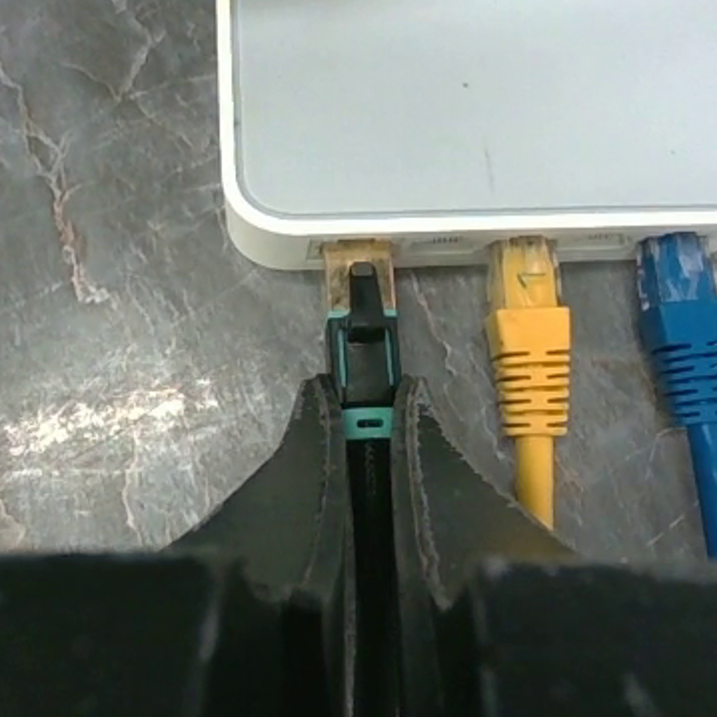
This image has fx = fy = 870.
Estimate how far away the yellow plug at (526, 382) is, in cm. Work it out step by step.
True span ≈ 1.2 cm
Edge pixels: (496, 382), (568, 382)
Apparent span = 568 - 496 = 72 px
Distance from the camera = focal length × true span / apparent span = 870 × 1.2 / 72 = 14.5 cm
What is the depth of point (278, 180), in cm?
13.9
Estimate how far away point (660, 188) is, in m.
0.15
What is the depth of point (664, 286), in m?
0.16
